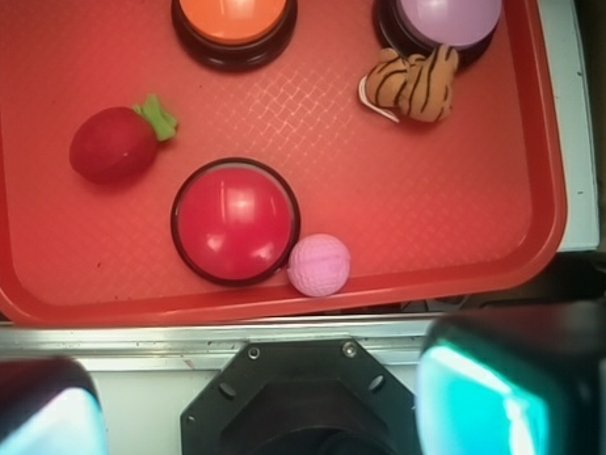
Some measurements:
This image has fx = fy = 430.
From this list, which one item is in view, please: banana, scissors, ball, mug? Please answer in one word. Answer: Ball
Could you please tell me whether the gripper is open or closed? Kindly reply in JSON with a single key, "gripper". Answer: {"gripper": "open"}
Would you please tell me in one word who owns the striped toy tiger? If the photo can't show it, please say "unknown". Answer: Unknown
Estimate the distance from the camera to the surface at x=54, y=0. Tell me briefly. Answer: I'd say 28.8 centimetres.
